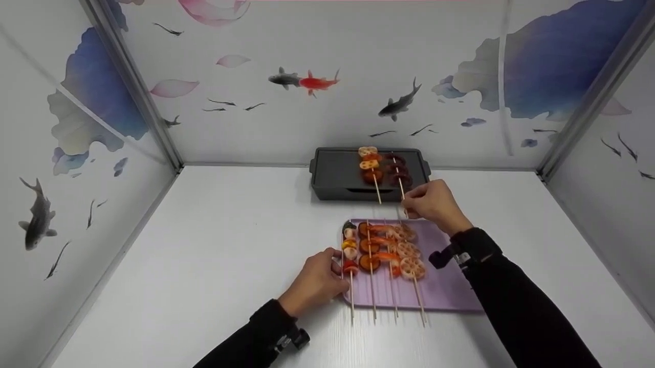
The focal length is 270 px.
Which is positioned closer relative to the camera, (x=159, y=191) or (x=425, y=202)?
(x=425, y=202)

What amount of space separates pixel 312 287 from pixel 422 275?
26.0cm

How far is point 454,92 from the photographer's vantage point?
731 millimetres

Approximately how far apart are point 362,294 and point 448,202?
255 mm

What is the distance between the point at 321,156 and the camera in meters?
0.81

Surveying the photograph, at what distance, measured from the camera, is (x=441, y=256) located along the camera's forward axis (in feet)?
1.71

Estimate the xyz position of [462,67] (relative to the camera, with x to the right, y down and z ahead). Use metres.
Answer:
(0.352, -0.291, 0.684)

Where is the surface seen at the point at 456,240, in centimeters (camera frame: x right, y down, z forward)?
(24.1, 10.3, 49.0)

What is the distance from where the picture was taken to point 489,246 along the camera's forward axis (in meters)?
0.47

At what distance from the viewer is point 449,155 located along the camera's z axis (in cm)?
85.9

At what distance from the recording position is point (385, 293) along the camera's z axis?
22.28 inches

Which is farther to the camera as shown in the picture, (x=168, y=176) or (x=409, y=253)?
(x=168, y=176)

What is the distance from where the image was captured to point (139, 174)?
2.602ft

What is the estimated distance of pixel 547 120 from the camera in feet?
2.48

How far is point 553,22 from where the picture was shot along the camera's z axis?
60.8cm

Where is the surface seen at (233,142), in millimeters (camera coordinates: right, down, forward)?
(-287, -133, 874)

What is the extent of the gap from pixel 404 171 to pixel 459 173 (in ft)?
0.91

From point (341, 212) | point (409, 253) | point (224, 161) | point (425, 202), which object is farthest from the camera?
point (224, 161)

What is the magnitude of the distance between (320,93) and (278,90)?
118 millimetres

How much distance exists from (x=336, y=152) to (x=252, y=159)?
28.6 cm

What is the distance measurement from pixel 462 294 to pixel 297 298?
348 mm

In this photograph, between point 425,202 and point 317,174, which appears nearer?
point 425,202

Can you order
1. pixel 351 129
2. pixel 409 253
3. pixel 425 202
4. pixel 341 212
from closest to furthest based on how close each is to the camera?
pixel 425 202, pixel 409 253, pixel 341 212, pixel 351 129
